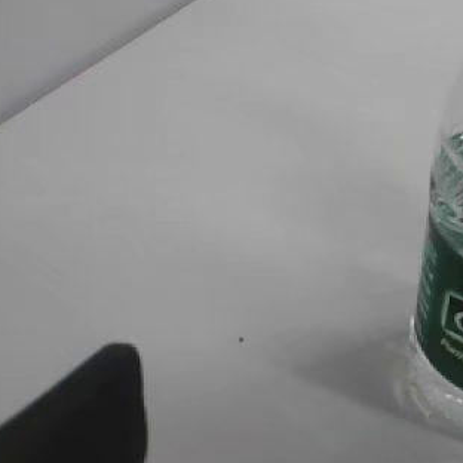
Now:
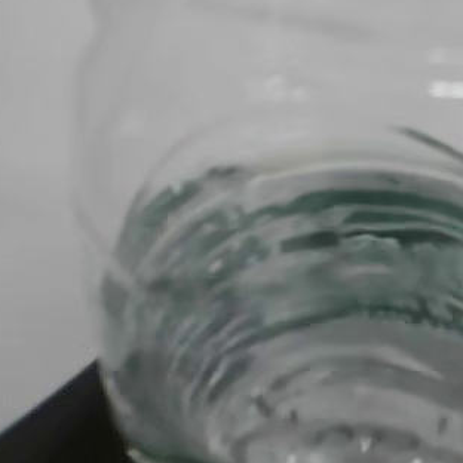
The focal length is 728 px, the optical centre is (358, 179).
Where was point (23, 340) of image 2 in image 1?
[308, 202]
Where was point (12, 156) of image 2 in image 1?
[288, 87]
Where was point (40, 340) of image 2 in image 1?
[318, 203]
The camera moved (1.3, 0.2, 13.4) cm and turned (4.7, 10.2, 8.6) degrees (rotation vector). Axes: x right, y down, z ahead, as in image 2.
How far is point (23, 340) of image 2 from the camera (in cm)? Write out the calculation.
In image 1: (308, 202)
Lens distortion: small
Corrected for the turn = (308, 202) rotated by (-4.7, -10.2, -8.6) degrees = (183, 281)
Parallax in x = 183 - 23 = 160 px
Pixels from centre = 183 - 358 = -175 px
Depth = (focal length * move right - pixels from centre * move ahead) / parallax = (728 * 1.3 - (-175) * 13.4) / 160 = (946.4 - (-2345)) / 160 = 3291.4 / 160 = 20.6 cm
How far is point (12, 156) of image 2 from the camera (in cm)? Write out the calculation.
In image 1: (288, 87)
Lens distortion: small
Corrected for the turn = (288, 87) rotated by (-4.7, -10.2, -8.6) degrees = (146, 167)
Parallax in x = 146 - 12 = 134 px
Pixels from centre = 146 - 358 = -212 px
Depth = (focal length * move right - pixels from centre * move ahead) / parallax = (728 * 1.3 - (-212) * 13.4) / 134 = (946.4 - (-2840.8)) / 134 = 3787.2 / 134 = 28.3 cm
